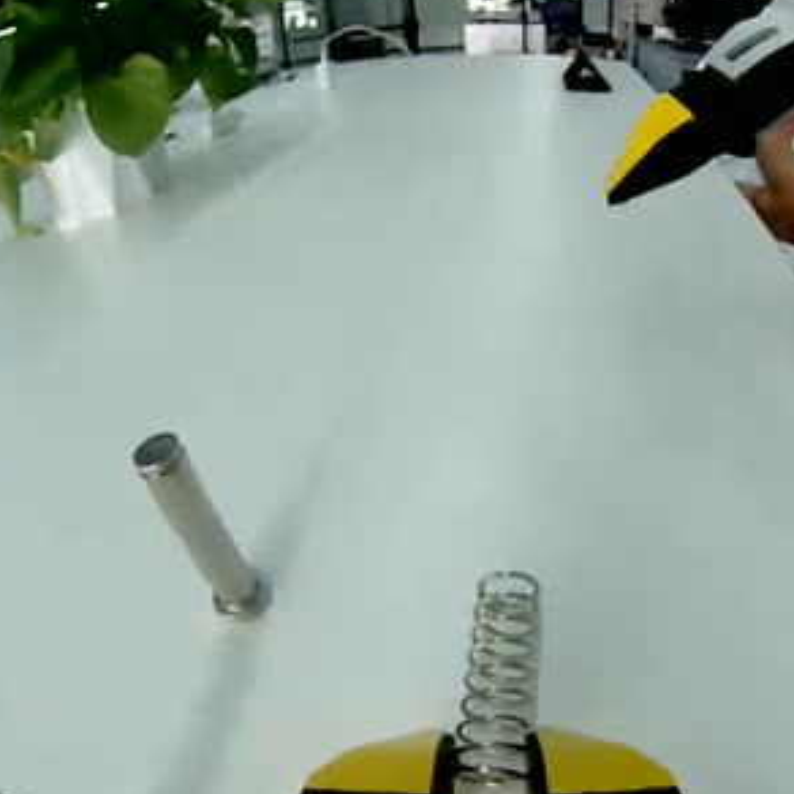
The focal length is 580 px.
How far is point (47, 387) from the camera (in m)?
0.233
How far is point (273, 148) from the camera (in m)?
0.529
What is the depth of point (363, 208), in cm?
35.5
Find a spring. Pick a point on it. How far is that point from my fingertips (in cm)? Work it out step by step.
Where the fingertips would meet: pixel (490, 753), depth ≈ 11.6 cm
Spring: pixel (496, 713), depth ≈ 12.2 cm
Forward = object depth - fingertip depth = 12.2 - 11.6 = 0.6 cm
Right of the fingertips ≈ 0.1 cm
Down from the fingertips ≈ -0.7 cm
Total distance = √(forward² + right² + down²) = √(0.6² + 0.1² + (-0.7)²) = 0.9 cm
